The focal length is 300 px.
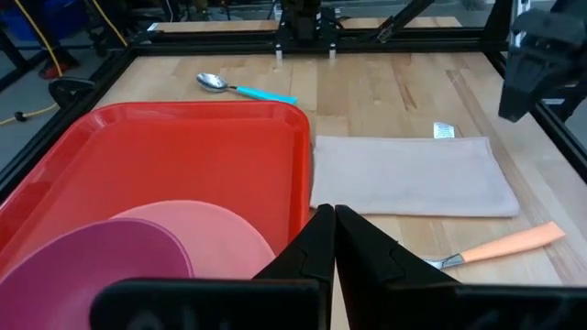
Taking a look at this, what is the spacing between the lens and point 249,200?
0.35m

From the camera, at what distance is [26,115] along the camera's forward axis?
6.086ft

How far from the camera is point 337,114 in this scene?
0.47 meters

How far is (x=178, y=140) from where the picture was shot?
432 millimetres

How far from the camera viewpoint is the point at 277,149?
0.41 meters

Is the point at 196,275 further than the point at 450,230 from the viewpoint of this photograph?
No

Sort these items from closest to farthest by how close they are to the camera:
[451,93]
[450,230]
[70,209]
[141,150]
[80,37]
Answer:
[450,230]
[70,209]
[141,150]
[451,93]
[80,37]

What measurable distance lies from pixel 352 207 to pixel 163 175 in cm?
24.4

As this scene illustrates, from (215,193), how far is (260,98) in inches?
7.77

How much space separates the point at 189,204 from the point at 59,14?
3.11 metres

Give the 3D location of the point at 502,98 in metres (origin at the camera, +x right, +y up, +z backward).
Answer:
(0.247, 0.083, -0.353)

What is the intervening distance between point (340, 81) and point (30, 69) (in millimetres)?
2834

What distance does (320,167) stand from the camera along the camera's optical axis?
1.232 feet

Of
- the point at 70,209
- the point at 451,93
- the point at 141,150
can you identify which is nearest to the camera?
the point at 70,209

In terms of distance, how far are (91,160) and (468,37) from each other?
710 millimetres

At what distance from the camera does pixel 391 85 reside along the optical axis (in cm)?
51.3

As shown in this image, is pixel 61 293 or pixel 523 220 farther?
pixel 523 220

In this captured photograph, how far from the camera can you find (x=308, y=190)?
13.39 inches

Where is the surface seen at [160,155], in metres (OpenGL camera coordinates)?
(-0.188, 0.018, -0.412)

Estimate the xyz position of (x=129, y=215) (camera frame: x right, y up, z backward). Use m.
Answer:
(-0.182, -0.052, -0.323)

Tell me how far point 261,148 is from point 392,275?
1.196 feet

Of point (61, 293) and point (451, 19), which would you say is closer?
point (61, 293)

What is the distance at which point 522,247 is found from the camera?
29.8 centimetres
